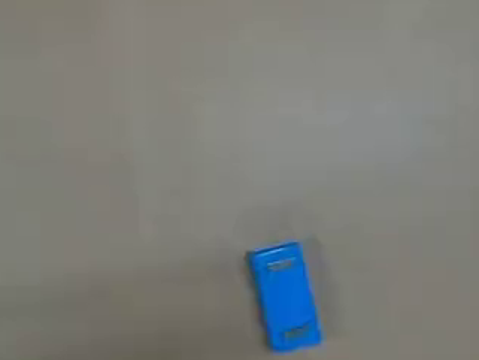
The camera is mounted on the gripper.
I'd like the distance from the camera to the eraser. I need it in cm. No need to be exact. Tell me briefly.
60 cm or so.
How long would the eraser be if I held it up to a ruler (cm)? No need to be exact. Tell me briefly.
About 11 cm, I think.
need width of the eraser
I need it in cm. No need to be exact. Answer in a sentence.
That'd be about 6 cm.
